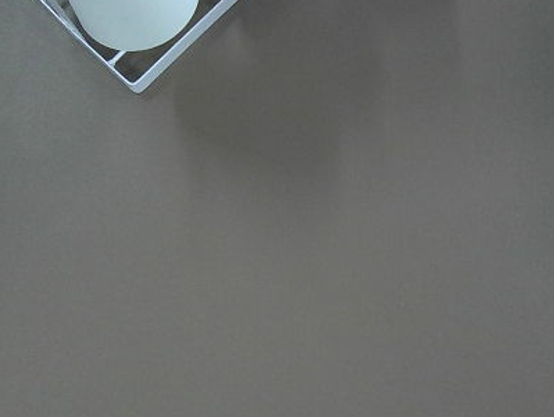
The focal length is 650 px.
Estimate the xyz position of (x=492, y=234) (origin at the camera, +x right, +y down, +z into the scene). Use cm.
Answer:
(14.0, 1.7, 42.1)

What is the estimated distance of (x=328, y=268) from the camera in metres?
0.42

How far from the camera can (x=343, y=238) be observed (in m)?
0.43

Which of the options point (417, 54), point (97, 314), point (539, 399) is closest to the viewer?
point (539, 399)

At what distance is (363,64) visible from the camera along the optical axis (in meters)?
0.46

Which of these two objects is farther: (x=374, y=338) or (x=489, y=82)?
(x=489, y=82)

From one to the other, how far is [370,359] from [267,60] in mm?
219

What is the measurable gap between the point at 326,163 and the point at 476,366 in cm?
16.2

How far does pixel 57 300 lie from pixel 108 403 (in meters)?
0.08

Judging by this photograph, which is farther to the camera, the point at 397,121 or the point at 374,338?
the point at 397,121

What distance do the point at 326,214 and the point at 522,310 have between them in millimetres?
138

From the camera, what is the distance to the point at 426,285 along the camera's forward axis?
416 mm

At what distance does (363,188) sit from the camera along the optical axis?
1.428 ft

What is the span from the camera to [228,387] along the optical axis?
0.41 meters

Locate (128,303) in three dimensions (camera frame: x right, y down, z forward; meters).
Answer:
(-0.098, 0.063, 0.427)

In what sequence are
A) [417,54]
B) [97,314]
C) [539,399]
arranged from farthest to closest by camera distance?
[417,54]
[97,314]
[539,399]

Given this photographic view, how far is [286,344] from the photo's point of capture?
414 millimetres

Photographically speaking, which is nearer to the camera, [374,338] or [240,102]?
[374,338]

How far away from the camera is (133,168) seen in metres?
0.45

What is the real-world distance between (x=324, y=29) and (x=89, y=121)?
18.1cm

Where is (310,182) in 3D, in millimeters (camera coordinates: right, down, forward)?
(23, -17, 439)

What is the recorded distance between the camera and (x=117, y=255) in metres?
0.44

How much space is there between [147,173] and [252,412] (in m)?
0.17
